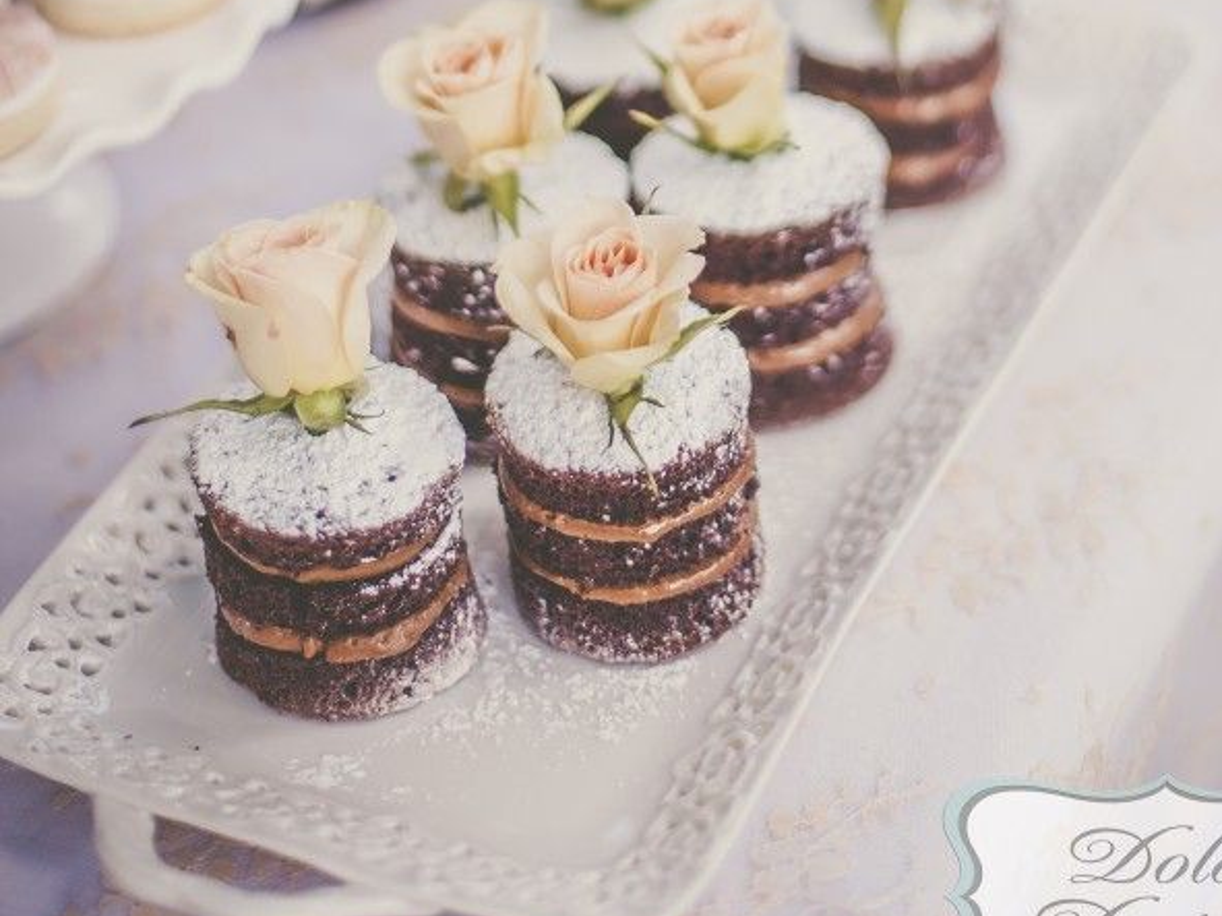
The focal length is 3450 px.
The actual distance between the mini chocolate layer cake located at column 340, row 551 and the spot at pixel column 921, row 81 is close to 0.216 m.
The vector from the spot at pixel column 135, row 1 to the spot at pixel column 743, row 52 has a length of 0.153 m.
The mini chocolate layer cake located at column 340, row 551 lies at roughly 0.758 m from the camera.
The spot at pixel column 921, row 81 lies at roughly 0.892 m from the camera.
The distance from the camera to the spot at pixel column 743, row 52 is 0.827 m.
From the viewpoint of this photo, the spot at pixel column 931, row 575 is 0.828 m away.
